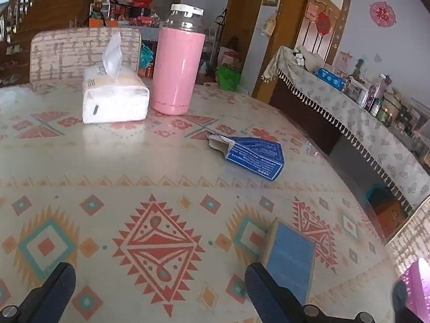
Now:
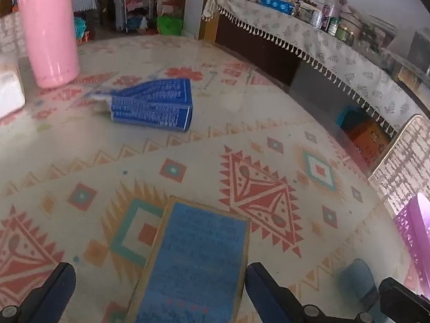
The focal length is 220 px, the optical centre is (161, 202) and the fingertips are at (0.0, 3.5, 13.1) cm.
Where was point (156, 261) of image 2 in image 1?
[270, 254]
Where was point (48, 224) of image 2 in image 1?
[186, 216]
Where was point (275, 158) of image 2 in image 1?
[323, 212]
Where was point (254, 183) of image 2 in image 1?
[311, 223]
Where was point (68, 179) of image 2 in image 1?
[198, 189]
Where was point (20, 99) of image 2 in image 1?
[143, 113]
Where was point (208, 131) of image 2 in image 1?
[285, 184]
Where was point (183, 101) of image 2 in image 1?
[278, 159]
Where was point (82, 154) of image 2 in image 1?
[206, 175]
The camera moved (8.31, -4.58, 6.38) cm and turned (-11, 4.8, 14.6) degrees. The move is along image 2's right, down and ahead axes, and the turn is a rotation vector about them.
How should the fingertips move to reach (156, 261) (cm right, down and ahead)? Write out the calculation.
Match in image 1: (270, 254)
Lens distortion: too large to triangulate
Depth by eye: about 11.0 cm
Right of the camera = (x - centre x) * depth / focal length = (156 - 161) * 11.0 / 220 = -0.2 cm
Down from the camera = (y - centre y) * depth / focal length = (261 - 202) * 11.0 / 220 = 3.0 cm
Offset = (right, down, depth) - fingertips = (-0.2, 3.0, 11.0) - (0.0, 3.5, 13.1) = (-0.2, -0.5, -2.1) cm
Between the fingers? maybe
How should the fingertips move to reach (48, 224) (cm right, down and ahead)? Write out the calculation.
Match in image 1: (186, 216)
Lens distortion: too large to triangulate
Depth by eye: about 13.8 cm
Right of the camera: about -7.8 cm
Down from the camera: about 1.5 cm
Offset = (right, down, depth) - fingertips = (-7.8, 1.5, 13.8) - (0.0, 3.5, 13.1) = (-7.8, -2.0, 0.7) cm
Between the fingers? no
